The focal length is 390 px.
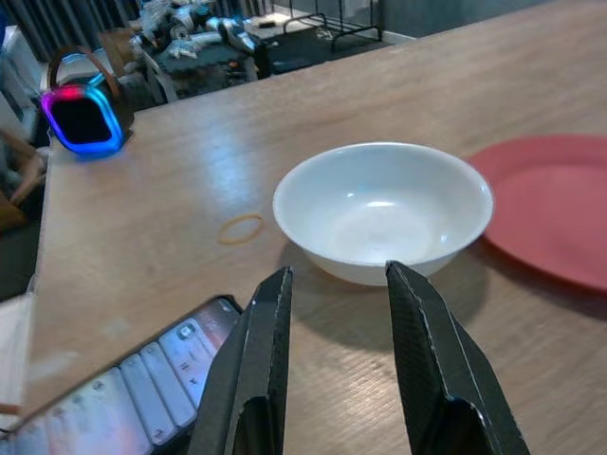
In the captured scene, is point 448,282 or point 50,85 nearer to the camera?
point 448,282

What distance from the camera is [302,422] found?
0.191 meters

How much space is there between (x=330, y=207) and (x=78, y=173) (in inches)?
12.62

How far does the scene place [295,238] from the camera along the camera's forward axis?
24.0 cm

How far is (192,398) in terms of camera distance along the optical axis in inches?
7.72

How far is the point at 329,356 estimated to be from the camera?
0.719 ft

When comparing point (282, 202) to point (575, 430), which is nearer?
point (575, 430)

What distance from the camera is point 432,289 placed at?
0.296 ft

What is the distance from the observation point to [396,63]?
62.2cm

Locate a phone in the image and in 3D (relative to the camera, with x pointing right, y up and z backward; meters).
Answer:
(123, 413), at (-0.093, -0.095, -0.194)

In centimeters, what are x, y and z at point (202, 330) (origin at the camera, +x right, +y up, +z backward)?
(-6.3, -6.3, -23.2)

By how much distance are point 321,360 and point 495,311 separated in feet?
0.358

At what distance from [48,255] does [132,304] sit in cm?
11.7

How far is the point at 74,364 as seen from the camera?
23.1 centimetres

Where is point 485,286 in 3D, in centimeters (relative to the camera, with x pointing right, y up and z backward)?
(11.5, -3.9, -24.6)

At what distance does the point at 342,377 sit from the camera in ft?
0.684

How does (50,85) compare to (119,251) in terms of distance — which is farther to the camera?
(50,85)

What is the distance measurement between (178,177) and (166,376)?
24.9cm
